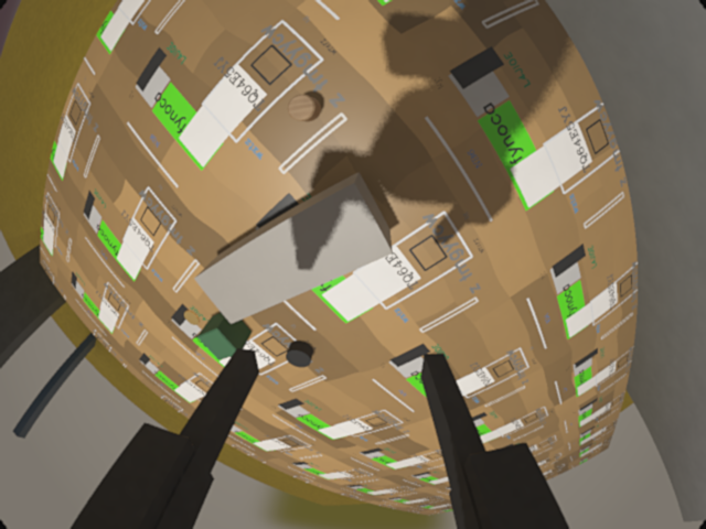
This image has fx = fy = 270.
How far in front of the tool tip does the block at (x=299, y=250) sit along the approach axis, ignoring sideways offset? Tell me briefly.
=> Roughly 7.9 cm.
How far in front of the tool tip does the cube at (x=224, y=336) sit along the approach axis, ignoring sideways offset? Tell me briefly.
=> Roughly 11.3 cm.
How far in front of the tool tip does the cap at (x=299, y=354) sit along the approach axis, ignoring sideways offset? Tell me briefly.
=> Roughly 13.7 cm.
